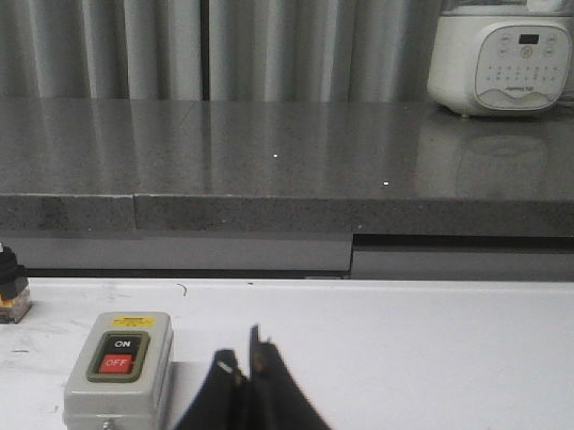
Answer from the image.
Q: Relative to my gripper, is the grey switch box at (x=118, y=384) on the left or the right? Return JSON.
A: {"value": "left"}
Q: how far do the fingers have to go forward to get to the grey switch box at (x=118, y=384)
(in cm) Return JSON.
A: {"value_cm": 17.4}
